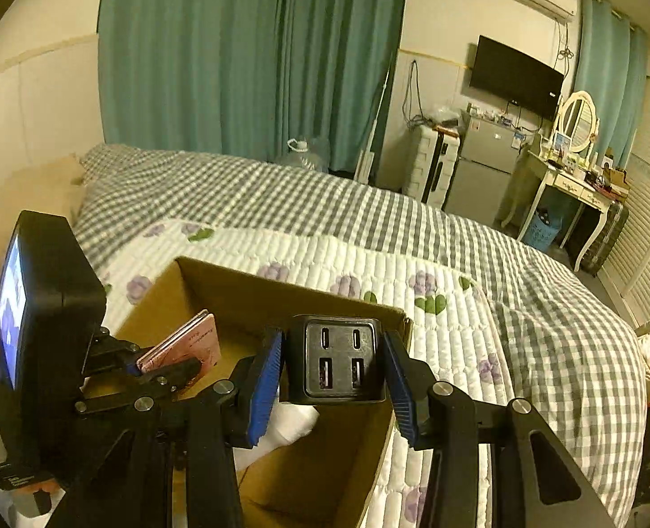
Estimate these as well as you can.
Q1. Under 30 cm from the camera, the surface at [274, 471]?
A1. yes

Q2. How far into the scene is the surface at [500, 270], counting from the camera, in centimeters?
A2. 39.3

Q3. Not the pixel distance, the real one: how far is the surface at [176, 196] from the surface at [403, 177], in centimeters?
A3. 194.2

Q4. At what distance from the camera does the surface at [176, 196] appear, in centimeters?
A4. 46.0

